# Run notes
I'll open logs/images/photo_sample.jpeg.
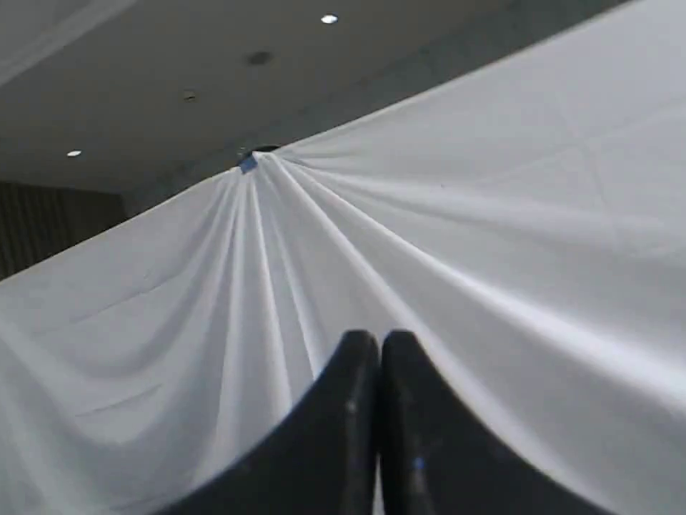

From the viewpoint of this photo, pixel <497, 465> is 7 centimeters away.
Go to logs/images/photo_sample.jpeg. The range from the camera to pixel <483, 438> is 8 centimeters.
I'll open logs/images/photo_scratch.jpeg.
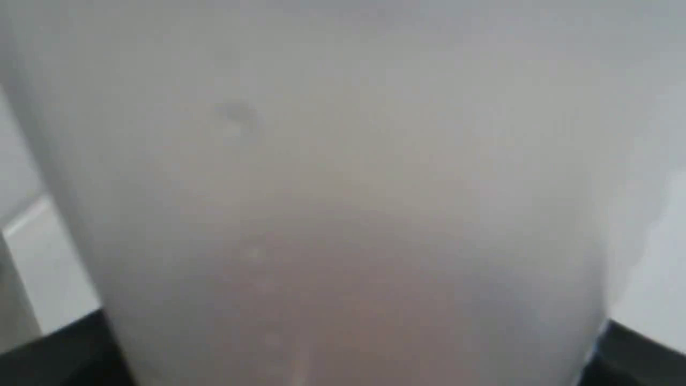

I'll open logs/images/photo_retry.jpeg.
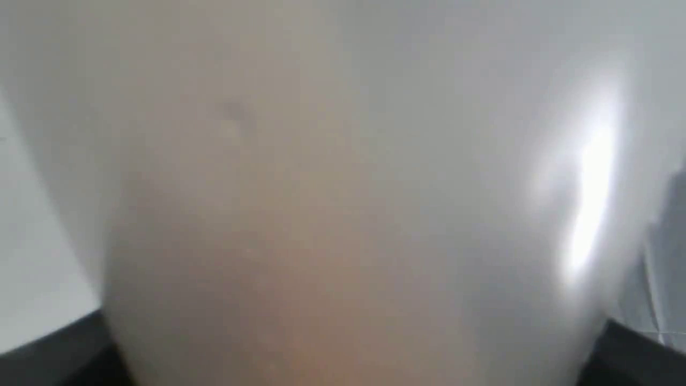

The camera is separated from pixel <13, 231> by 20 centimeters.
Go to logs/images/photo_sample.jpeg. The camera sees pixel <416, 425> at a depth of 8 centimeters.
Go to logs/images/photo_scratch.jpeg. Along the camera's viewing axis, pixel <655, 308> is 20 centimeters out.
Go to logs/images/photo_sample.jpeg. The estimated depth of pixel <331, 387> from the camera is 10 centimeters.
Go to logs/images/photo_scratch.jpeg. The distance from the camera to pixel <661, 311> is 20 centimeters.
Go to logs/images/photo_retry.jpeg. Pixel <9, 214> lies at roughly 20 centimeters from the camera.
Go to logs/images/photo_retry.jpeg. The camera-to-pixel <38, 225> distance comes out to 20 centimeters.
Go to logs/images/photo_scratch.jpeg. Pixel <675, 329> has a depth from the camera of 19 centimeters.
